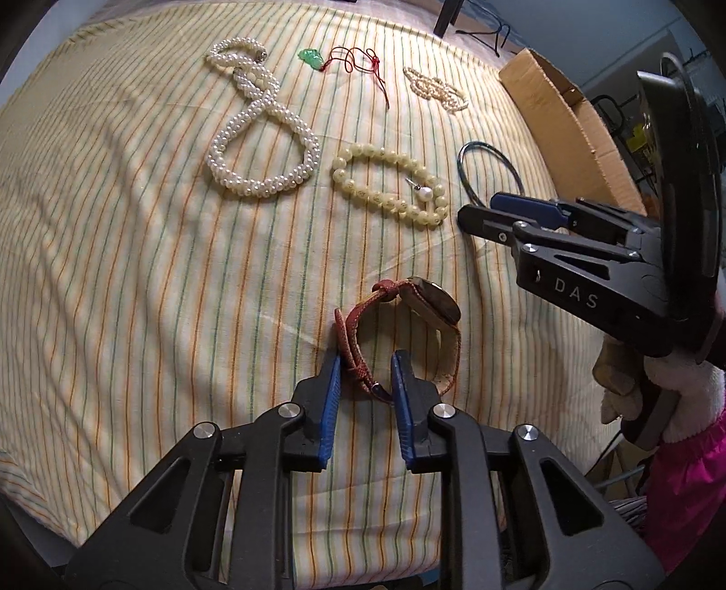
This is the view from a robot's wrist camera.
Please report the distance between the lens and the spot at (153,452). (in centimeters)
8.6 centimeters
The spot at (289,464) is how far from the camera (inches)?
2.4 inches
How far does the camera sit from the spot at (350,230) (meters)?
0.141 meters
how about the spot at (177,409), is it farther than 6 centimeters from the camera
yes
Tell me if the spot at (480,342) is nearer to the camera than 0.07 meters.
no
